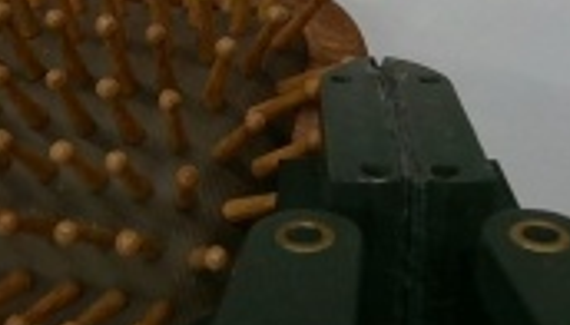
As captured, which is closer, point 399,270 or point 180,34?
point 399,270

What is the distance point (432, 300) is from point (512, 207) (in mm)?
14

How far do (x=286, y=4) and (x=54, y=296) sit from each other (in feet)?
0.198

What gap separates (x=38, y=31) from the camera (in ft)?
0.388

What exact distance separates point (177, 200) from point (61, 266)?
0.059 ft

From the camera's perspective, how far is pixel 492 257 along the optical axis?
0.226 ft

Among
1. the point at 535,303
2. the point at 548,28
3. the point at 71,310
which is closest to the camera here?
the point at 535,303

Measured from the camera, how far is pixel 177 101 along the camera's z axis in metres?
0.101

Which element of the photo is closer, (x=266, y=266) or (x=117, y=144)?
(x=266, y=266)

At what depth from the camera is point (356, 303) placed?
2.49 inches

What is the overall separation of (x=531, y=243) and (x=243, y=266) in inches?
1.10

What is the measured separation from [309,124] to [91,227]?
0.032 m

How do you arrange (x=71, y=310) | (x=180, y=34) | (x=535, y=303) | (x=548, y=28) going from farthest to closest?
(x=548, y=28)
(x=180, y=34)
(x=71, y=310)
(x=535, y=303)

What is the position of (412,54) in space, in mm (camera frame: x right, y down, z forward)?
(26, -22, 143)

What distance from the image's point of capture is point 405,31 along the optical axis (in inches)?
5.74

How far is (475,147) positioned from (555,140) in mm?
58

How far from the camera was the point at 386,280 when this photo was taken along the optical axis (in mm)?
79

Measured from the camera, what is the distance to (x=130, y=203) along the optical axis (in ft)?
0.335

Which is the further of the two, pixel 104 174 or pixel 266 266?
pixel 104 174

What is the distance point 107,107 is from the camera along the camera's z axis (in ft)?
0.367

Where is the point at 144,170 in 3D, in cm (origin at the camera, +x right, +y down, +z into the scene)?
(-2.0, 0.1, 10.4)

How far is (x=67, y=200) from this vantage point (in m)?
0.103

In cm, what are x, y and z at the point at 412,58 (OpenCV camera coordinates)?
(2.6, -2.1, 14.3)
